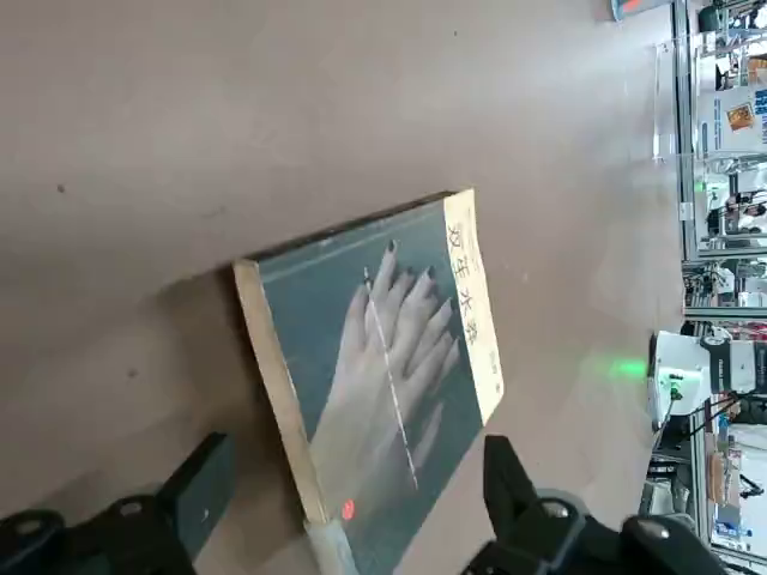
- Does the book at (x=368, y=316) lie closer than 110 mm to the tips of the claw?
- Yep.
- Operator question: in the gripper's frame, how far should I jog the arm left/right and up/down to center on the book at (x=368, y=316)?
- 1 mm to the left, then 31 mm up.
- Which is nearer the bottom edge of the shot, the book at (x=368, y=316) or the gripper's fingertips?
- The gripper's fingertips.
